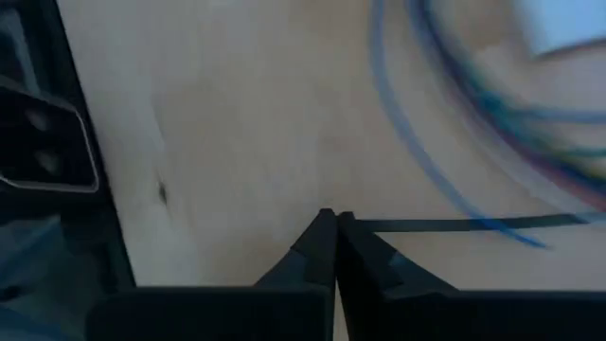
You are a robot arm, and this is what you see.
What distance is the surface at [537, 260] from the camera at? I need it in cm. 13.4 centimeters
What's the depth of the surface at [310, 58] in this frame? I need it in cm. 15.1 centimeters
Looking at this photo, what's the depth of the surface at [69, 45]? I need it in cm. 15.8 centimeters
Find out if the surface at [85, 251] is farther than 7 centimeters from the camera yes
